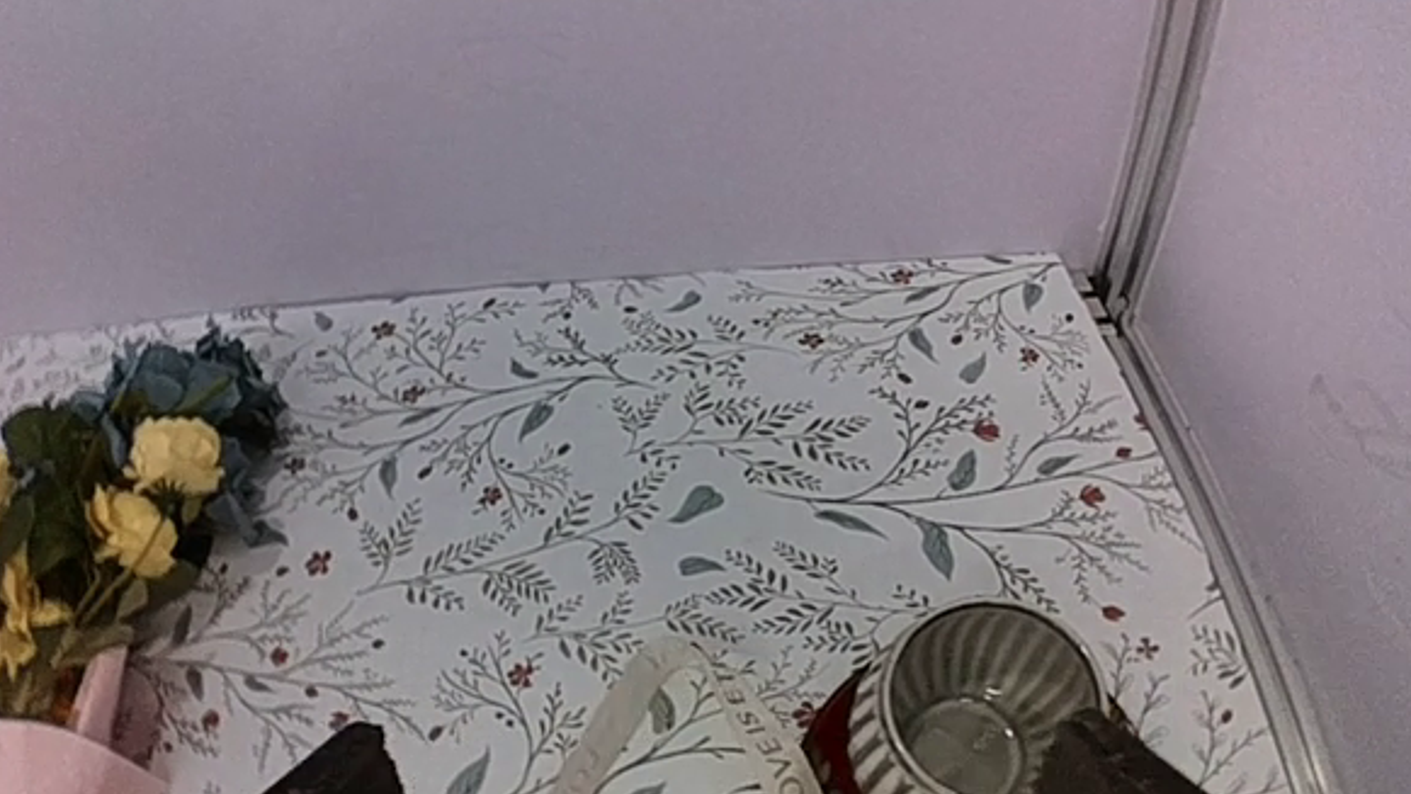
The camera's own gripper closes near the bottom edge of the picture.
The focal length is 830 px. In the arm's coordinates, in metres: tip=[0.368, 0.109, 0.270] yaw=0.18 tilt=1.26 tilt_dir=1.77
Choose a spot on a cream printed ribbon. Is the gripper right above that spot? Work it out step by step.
Cream printed ribbon: pixel (790, 787)
Spot straight below the gripper: below the picture
Gap right in the picture: about 0.012 m
Gap up in the picture: about 0.074 m
Picture right, in the arm's axes = (cos(yaw), sin(yaw)) = (cos(0.18), sin(0.18)) = (0.984, 0.179)
Picture up, in the arm's axes = (-sin(yaw), cos(yaw)) = (-0.179, 0.984)
Move = gap right * picture right + gap up * picture up = 0.012 * (0.984, 0.179) + 0.074 * (-0.179, 0.984) = (-0.001, 0.075) m
Target = tip + move = (0.368, 0.109) + (-0.001, 0.075) = (0.367, 0.184) m
Distance to move = sqrt((-0.001)^2 + 0.075^2) = 0.075 m
Lined up (within 0.02 m)? 0.075 >= 0.02, so no
